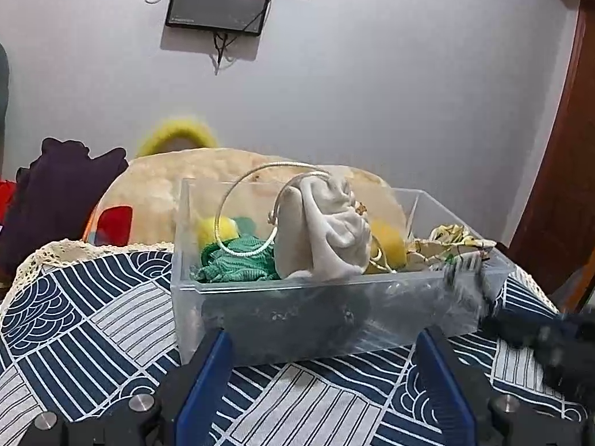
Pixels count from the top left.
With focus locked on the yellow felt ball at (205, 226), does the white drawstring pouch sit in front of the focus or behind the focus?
in front of the focus
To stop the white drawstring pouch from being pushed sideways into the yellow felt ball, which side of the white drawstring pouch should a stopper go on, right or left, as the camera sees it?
left
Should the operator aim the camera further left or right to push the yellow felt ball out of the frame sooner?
right
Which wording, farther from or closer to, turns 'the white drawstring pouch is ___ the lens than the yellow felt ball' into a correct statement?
closer to
